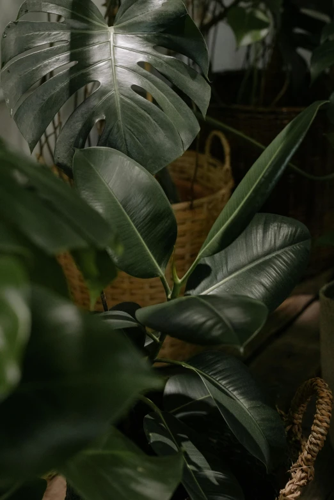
Of the two, the basket handle at <223, 144> and the glossy green leaf at <258, 184>, which one is farther back?
[A] the basket handle [B] the glossy green leaf
A

Of the two, the leaf midrib at <253, 188> and the light wicker planter, which one is farther back?
[A] the light wicker planter [B] the leaf midrib
A

Of the two, the point at <237, 21> and the point at <247, 211>, which one is farther back?
[A] the point at <247, 211> [B] the point at <237, 21>
B

Of the two, the point at <295, 205> and the point at <0, 385>, which one is farther back?
[A] the point at <295, 205> [B] the point at <0, 385>
A

So how far is the light wicker planter at <188, 230> from the glossy green leaf at <258, 184>?
[A] 7 feet [B] 2 feet [C] 4 feet [D] 12 feet
B

Quick check: how far is the basket handle at <223, 144> from the leaf midrib at <253, 188>?
[A] 3 feet [B] 2 feet
A

how far is it the point at <237, 21> to the point at <247, 211>
[A] 4 feet [B] 2 feet
A

